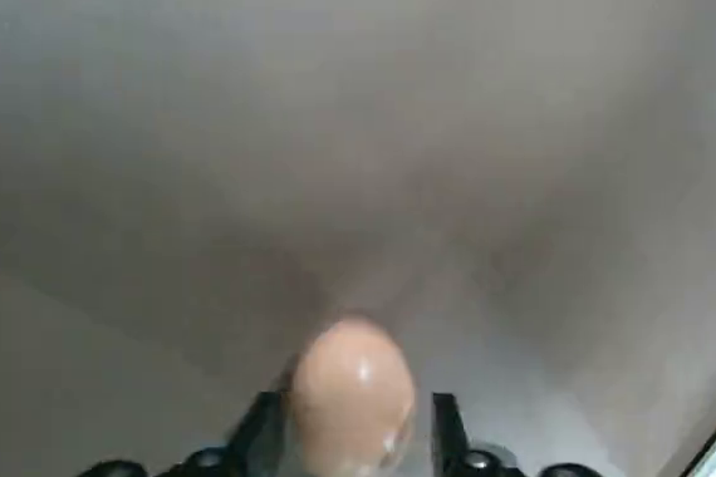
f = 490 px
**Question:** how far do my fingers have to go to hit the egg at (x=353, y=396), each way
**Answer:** The fingertips need to go 0.001 metres left, 0.013 metres up and 0.015 metres back.

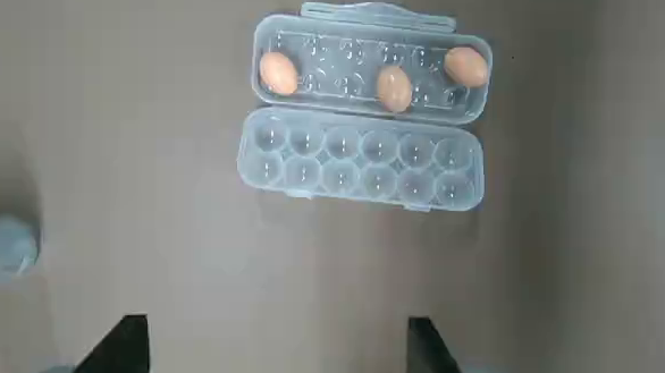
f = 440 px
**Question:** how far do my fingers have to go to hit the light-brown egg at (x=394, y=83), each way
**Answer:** The fingertips need to go 0.113 metres right, 0.121 metres up and 0.410 metres forward.

